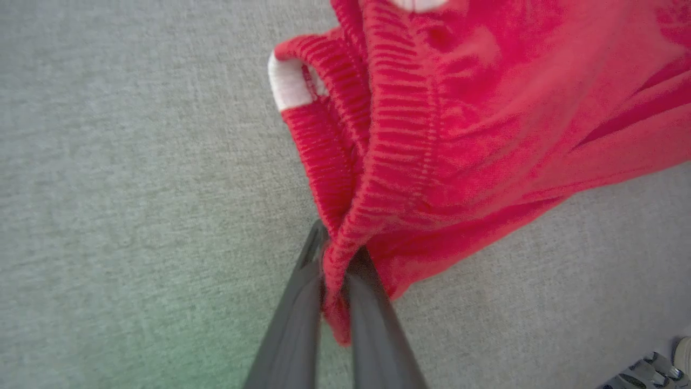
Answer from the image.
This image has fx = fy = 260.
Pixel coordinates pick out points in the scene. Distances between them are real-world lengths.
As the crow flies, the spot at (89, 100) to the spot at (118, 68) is 16 mm.
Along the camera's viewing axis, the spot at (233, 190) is 96 mm out.
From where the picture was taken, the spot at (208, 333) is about 89 mm away.
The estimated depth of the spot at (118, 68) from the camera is 96 mm.
